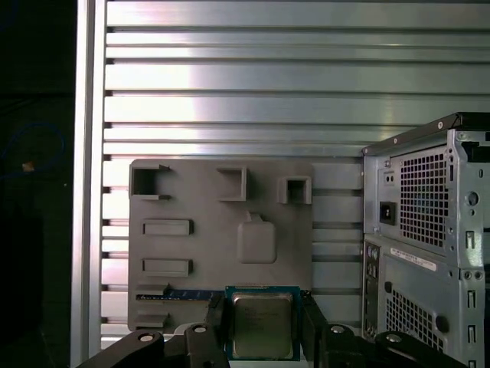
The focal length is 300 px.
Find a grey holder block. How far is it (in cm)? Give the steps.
Pixel: (257, 248)
Edges: (238, 238), (275, 238)
Apparent size = 275 - 238 = 37 px
Real size: about 2.7 cm
Distance from the camera = focal length * real size / apparent size = 300 * 2.7 / 37 = 21.9 cm
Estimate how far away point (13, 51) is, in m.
1.240
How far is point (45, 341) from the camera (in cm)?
121.2
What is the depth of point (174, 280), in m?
0.360
